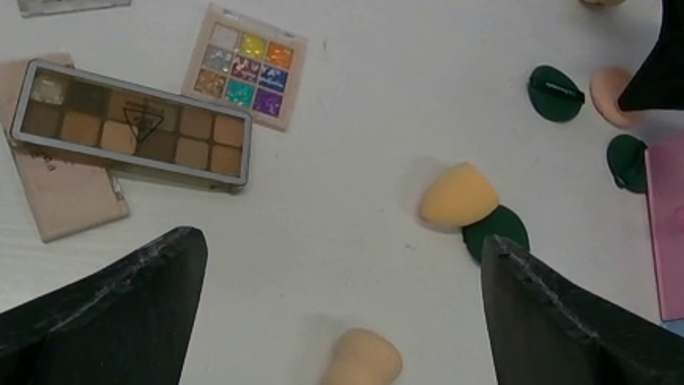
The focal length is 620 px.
Can u tell how long the stray palette at <71, 111> is
Give it in cm. Round it. Digits only.
13
What distance is there between the stray palette at <71, 111> and the dark green disc at <624, 153>? Give it in cm. Round it. Digits only.
43
